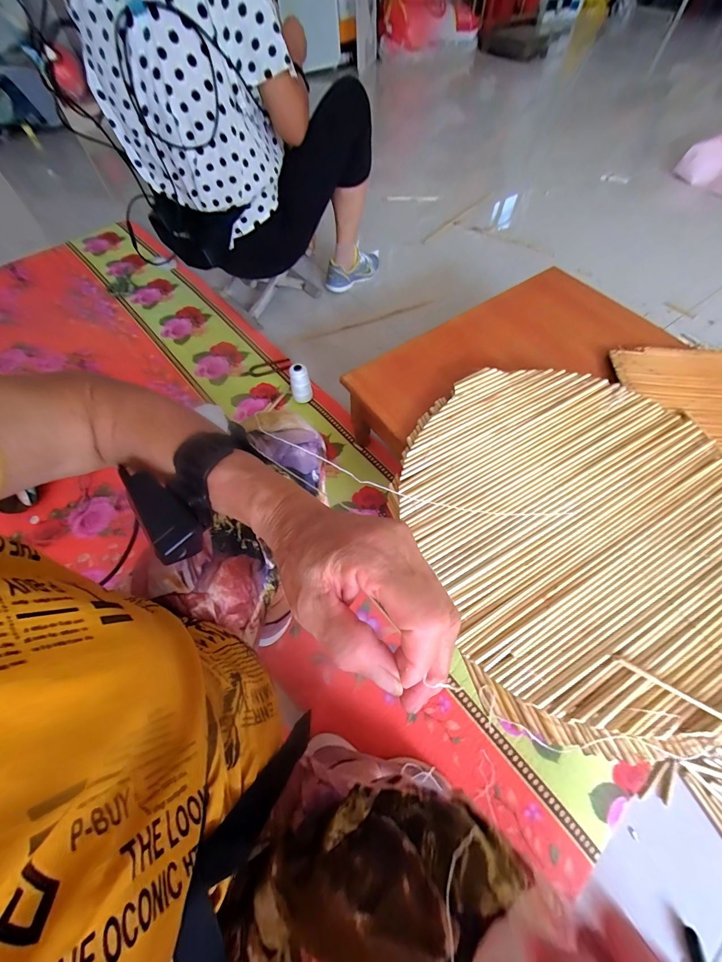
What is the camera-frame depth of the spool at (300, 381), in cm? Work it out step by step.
Edge pixels: (297, 363), (303, 404)
Actual size parallel to the image plane ≈ 11.2 cm
Apparent size = √((303 − 297)² + (404 − 363)²) = 41 px
Focal length ≈ 330 px
Depth = focal length × actual size / apparent size = 330 × 11.2 / 41 = 90.1 cm
